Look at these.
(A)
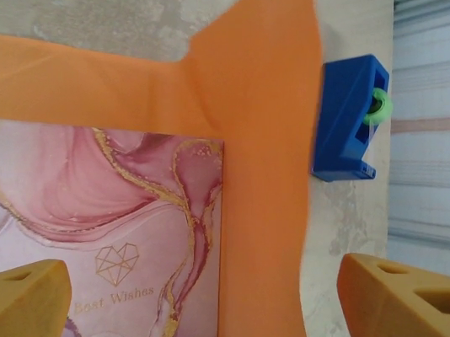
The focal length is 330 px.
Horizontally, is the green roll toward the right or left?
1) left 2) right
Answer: 2)
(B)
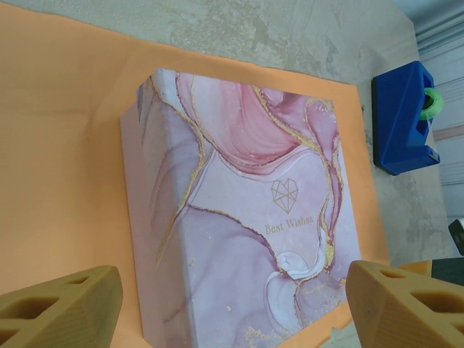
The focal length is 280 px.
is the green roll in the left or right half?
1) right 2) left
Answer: 1)
